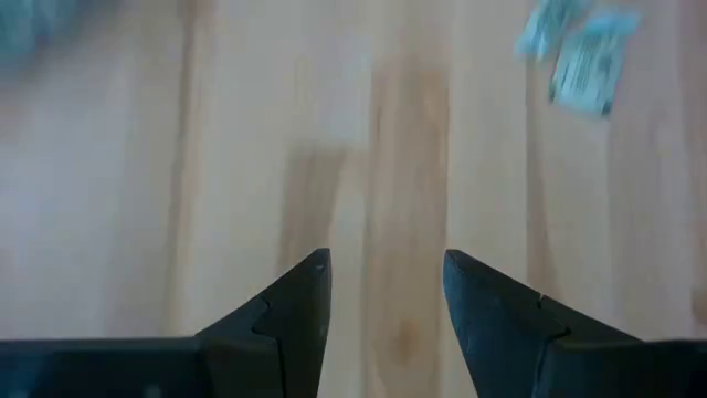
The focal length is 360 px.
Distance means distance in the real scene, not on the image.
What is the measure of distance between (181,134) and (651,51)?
267mm

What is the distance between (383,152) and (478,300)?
0.120 metres

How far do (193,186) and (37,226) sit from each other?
0.265 feet

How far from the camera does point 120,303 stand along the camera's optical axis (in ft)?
0.583

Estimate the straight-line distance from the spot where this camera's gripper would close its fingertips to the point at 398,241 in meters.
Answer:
0.078

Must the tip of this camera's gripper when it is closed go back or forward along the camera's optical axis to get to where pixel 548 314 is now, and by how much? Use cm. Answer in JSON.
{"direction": "back", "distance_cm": 4.3}

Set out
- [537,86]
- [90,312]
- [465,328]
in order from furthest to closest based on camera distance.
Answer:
[537,86]
[90,312]
[465,328]

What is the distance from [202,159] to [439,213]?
12.7cm

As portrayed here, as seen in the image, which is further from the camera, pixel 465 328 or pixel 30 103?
pixel 30 103

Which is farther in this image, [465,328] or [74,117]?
[74,117]

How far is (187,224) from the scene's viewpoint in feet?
0.600

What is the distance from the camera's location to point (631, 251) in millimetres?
191

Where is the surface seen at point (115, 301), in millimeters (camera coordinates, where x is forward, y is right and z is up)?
(178, -121, -50)

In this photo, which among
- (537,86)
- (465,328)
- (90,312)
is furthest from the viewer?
(537,86)

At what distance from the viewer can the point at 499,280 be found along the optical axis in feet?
0.273

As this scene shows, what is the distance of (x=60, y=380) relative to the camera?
3.6cm

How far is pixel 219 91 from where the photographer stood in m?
0.191

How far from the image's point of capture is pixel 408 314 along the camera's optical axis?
183mm

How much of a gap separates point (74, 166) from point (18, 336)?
0.286 feet

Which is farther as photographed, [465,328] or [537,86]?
[537,86]

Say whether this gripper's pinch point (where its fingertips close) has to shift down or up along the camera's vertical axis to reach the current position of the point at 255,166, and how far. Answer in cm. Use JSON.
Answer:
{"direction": "up", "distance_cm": 3.8}

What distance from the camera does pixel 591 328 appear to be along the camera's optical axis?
2.40 inches

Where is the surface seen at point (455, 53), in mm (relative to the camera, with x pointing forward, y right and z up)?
(199, 55, 83)

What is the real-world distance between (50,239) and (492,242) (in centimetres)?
22.7

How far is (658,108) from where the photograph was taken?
0.200 m

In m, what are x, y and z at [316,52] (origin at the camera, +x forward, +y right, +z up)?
(0.196, -0.022, 0.082)

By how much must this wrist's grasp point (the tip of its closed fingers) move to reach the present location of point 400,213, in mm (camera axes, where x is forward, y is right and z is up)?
(78, 13, 13)
